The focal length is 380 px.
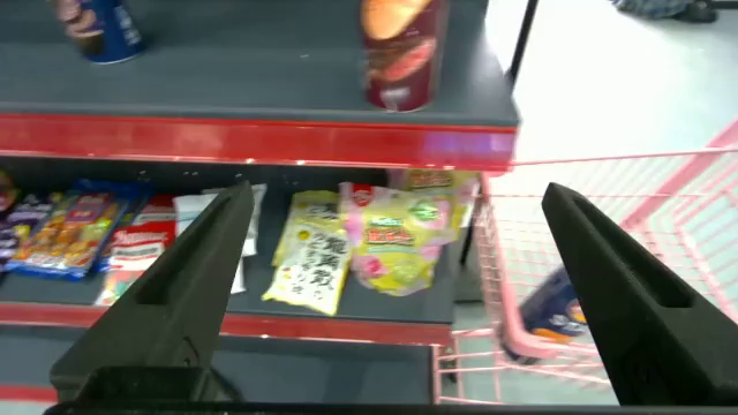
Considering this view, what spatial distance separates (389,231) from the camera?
24.04 inches

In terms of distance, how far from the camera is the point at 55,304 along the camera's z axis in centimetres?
68.9

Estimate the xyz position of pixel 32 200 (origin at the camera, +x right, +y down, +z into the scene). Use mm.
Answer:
(-754, -23, 846)

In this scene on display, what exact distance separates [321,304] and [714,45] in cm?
319.5

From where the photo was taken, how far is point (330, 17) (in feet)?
1.665

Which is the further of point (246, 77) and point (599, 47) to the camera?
point (599, 47)

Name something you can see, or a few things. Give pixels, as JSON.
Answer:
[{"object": "cart", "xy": [600, 163]}]

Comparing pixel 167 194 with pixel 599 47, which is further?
pixel 599 47

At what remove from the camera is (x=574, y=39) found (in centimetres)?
250.4

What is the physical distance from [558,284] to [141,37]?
1.901ft

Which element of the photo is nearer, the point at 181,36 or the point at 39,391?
the point at 181,36

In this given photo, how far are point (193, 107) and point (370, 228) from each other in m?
0.339

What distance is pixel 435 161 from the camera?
344 mm

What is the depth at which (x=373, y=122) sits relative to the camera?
33.5cm

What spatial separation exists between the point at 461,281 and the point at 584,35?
223.3 cm

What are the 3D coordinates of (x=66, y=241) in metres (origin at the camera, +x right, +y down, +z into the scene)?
(-0.597, 0.062, 0.743)

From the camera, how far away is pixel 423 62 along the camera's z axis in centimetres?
30.6

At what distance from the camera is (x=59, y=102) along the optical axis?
366mm
